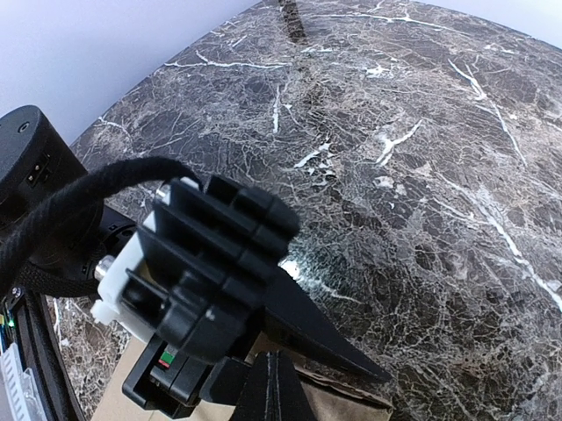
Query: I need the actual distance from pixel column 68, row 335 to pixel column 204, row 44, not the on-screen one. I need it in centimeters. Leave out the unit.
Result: 52
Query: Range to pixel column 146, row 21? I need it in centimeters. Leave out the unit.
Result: 48
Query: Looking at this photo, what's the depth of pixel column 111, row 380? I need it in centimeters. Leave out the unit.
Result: 20
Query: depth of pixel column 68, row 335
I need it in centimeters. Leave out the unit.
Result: 24
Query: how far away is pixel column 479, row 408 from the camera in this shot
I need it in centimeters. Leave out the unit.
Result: 12
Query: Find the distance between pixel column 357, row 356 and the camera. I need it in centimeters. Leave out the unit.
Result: 12
